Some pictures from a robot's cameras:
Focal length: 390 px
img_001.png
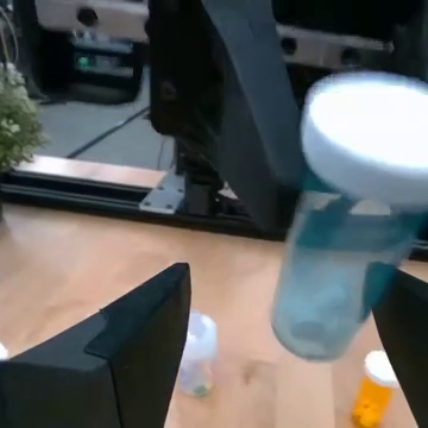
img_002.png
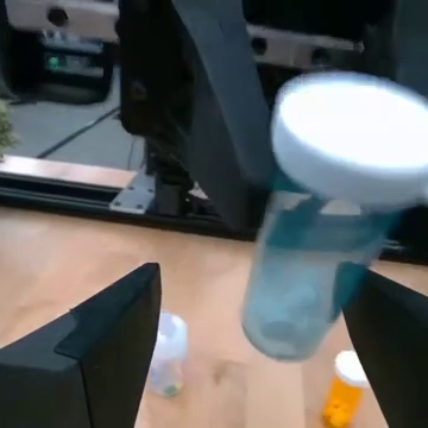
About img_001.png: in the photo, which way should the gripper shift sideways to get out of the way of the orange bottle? Left.
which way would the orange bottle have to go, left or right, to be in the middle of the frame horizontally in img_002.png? Left.
